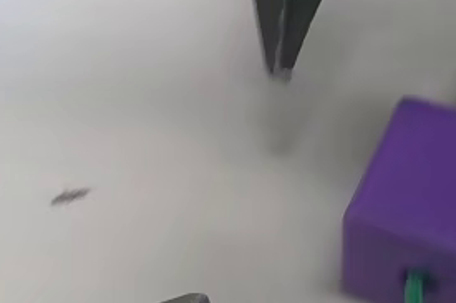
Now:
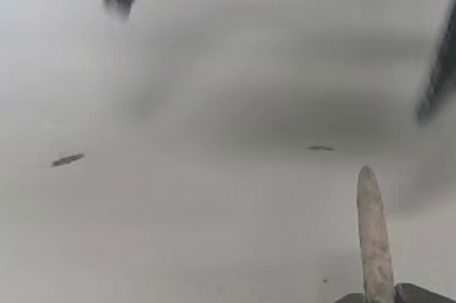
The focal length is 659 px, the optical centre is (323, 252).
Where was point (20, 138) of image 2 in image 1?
[26, 163]
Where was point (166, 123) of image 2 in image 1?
[192, 160]
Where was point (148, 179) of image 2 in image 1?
[162, 234]
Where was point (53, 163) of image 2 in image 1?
[54, 199]
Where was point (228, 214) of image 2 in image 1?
[248, 290]
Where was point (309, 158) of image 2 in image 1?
hidden
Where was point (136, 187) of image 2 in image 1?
[148, 243]
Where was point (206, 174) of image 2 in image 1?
[229, 234]
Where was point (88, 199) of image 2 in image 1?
[92, 253]
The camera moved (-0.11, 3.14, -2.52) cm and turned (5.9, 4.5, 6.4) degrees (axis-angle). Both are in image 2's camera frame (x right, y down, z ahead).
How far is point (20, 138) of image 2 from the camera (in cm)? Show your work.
In image 1: (26, 163)
Lens distortion: small
Corrected for the turn = (26, 163) rotated by (-5.9, -4.5, -6.4) degrees = (-41, 267)
Disparity in y = 267 - 138 = 129 px
Pixels from centre = 267 - 252 = 15 px
Depth = (focal length · move down - pixels from centre · move ahead) / disparity = (659 · 3.14 - 15 · (-2.52)) / 129 = (2069.26 - (-37.8)) / 129 = 2107.06 / 129 = 16.3 cm
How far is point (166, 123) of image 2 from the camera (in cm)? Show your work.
In image 1: (192, 160)
Lens distortion: small
Corrected for the turn = (192, 160) rotated by (-5.9, -4.5, -6.4) degrees = (133, 245)
Disparity in y = 245 - 123 = 122 px
Pixels from centre = 245 - 252 = -7 px
Depth = (focal length · move down - pixels from centre · move ahead) / disparity = (659 · 3.14 - (-7) · (-2.52)) / 122 = (2069.26 - 17.64) / 122 = 2051.62 / 122 = 16.8 cm
